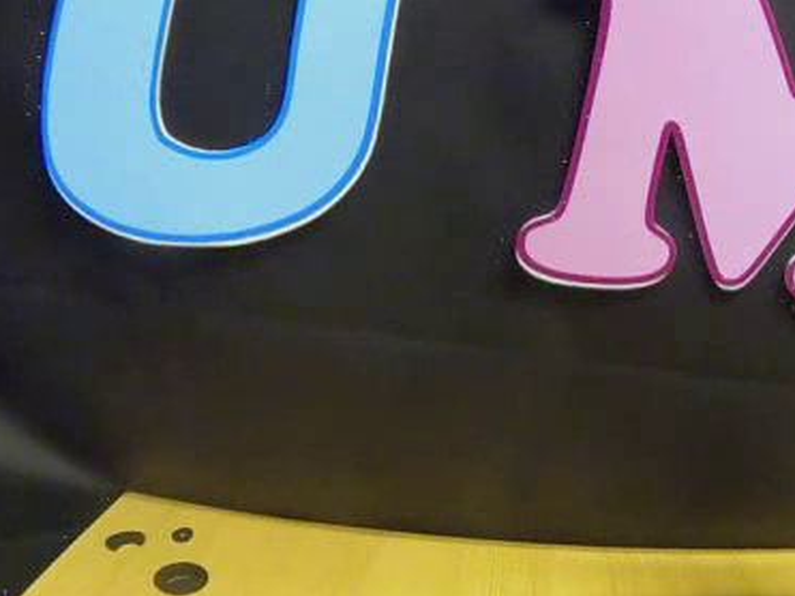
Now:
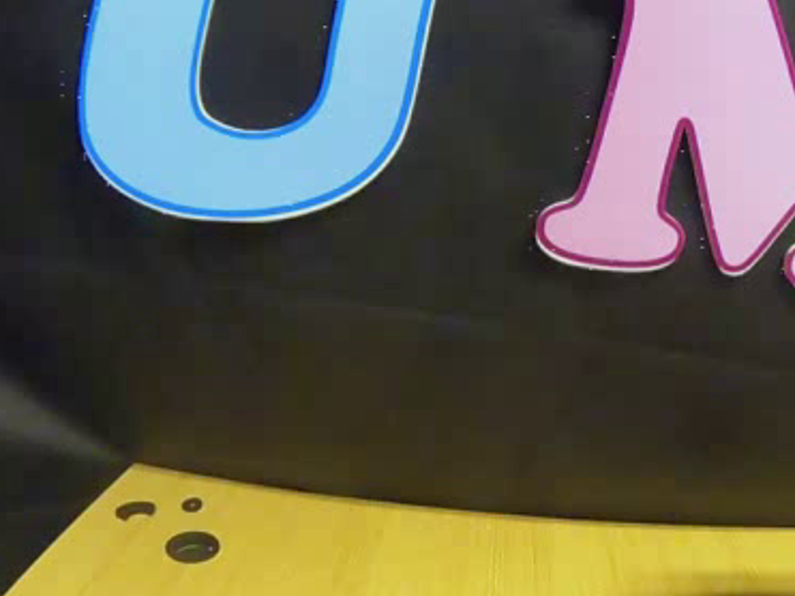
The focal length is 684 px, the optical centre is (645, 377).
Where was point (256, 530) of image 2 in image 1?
[245, 559]
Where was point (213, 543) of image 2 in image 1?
[201, 574]
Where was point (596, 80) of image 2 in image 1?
[575, 83]
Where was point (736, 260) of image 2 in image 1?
[732, 273]
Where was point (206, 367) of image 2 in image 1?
[189, 394]
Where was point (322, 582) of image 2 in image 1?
out of view
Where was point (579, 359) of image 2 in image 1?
[571, 379]
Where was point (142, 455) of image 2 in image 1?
[132, 484]
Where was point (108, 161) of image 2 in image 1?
[72, 187]
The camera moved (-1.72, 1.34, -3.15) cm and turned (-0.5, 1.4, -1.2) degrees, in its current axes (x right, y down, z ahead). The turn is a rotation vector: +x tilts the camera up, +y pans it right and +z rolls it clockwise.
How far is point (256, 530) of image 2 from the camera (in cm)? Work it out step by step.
Same point in image 1: (245, 559)
Lens distortion: too large to triangulate
Depth by eye ≈ 57.0 cm
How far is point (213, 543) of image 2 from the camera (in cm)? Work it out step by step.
Same point in image 1: (201, 574)
Lens distortion: too large to triangulate
Depth by eye ≈ 53.3 cm
